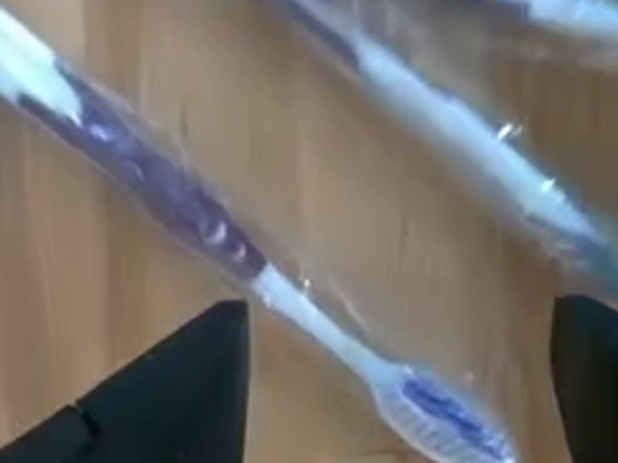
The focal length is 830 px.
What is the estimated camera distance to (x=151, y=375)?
0.269 ft

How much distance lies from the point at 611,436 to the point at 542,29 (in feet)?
0.375

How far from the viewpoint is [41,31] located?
17.3cm

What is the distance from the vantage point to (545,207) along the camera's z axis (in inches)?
7.03

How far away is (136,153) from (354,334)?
6.0cm

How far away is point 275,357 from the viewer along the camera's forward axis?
17.8 cm

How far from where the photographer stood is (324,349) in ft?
0.587

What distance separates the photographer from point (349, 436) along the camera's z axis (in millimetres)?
180

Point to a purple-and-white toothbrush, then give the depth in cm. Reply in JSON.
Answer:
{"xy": [184, 199], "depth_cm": 17.6}

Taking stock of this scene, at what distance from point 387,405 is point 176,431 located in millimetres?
112

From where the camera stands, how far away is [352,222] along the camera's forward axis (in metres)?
0.178

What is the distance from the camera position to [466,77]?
17.9 cm

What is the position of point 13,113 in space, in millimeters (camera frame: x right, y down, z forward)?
(-62, -25, 173)

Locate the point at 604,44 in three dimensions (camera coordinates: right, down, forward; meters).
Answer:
(0.066, -0.042, 0.180)
